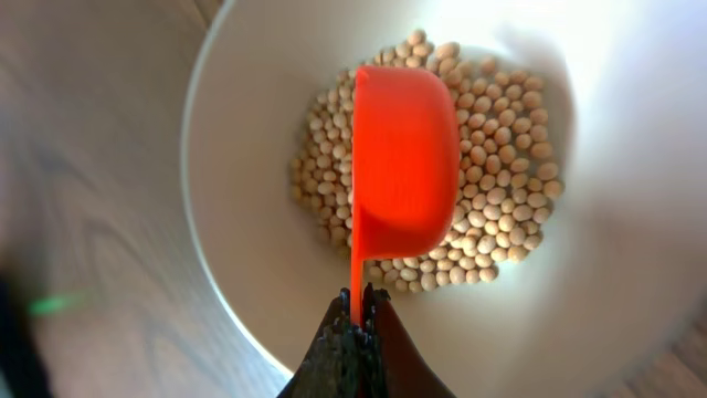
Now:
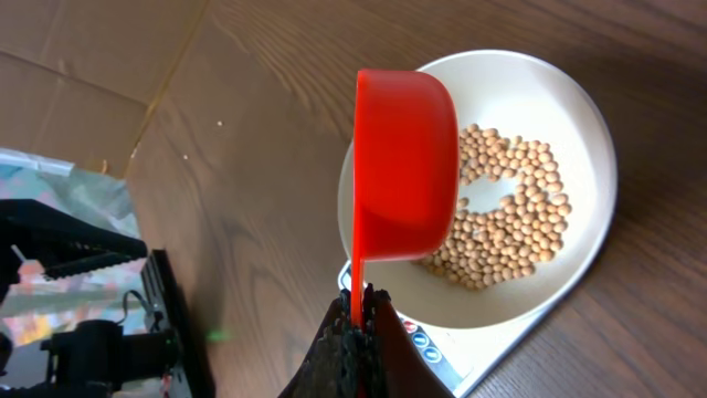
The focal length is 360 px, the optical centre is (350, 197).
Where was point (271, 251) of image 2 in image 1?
[112, 199]
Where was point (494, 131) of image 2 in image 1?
[453, 47]
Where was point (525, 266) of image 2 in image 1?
[484, 268]
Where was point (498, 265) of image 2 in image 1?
[445, 262]
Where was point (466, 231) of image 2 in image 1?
hidden
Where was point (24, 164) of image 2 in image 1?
out of view
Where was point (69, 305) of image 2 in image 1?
out of view
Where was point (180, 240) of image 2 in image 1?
out of view
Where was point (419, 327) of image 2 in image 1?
hidden
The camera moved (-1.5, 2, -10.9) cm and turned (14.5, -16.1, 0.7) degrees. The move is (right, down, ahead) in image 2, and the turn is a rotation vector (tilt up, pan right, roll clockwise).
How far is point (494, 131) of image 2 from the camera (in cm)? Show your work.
In image 1: (453, 47)
Lens distortion: small
With the camera's turn undone = (453, 47) rotated by (-14.5, 16.1, -0.7) degrees = (561, 132)
Parallax in x = 561 - 494 = 67 px
Pixels from centre = 561 - 350 = 211 px
Depth = (focal length * move right - pixels from centre * move ahead) / parallax = (360 * (-1.5) - 211 * (-10.9)) / 67 = (-540 - (-2299.9)) / 67 = 1759.9 / 67 = 26.3 cm
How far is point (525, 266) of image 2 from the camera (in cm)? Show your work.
In image 1: (484, 268)
Lens distortion: small
With the camera's turn undone = (484, 268) rotated by (-14.5, 16.1, -0.7) degrees = (641, 391)
Parallax in y = 391 - 266 = 125 px
Pixels from centre = 391 - 197 = 194 px
Depth = (focal length * move down - pixels from centre * move ahead) / parallax = (360 * 2 - 194 * (-10.9)) / 125 = (720 - (-2114.6)) / 125 = 2834.6 / 125 = 22.7 cm
